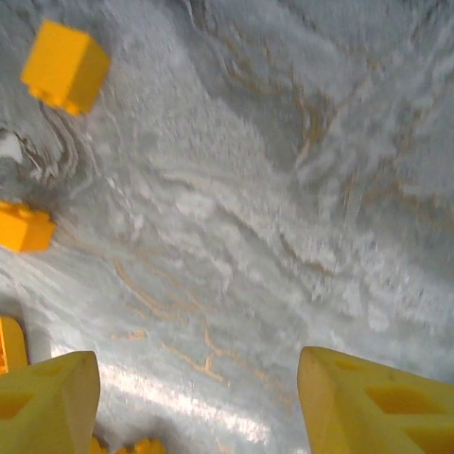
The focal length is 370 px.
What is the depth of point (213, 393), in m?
0.224
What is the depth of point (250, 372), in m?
0.221
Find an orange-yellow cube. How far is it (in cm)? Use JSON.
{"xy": [66, 66], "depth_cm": 20.9}
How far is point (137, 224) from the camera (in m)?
0.234
